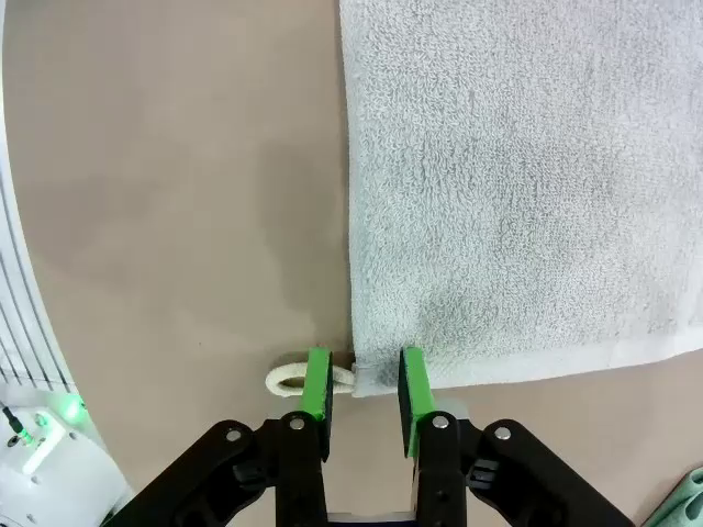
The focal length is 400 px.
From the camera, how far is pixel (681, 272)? 149 millimetres
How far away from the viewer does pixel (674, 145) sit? 125 millimetres
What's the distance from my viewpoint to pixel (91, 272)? 144 millimetres
